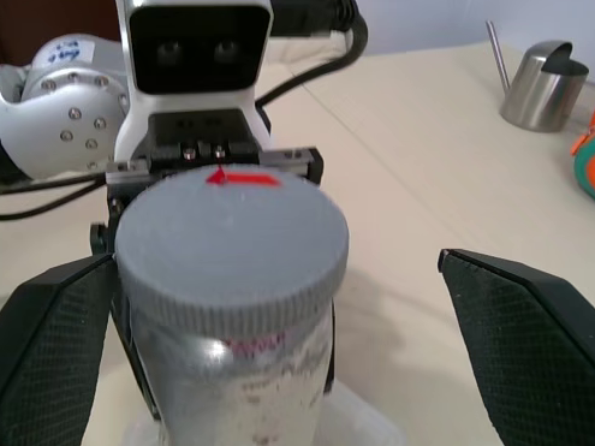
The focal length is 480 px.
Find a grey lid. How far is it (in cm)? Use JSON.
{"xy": [232, 260], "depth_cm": 8.8}
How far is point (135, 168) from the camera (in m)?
0.155
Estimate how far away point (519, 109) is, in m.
0.582
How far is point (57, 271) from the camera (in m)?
0.084
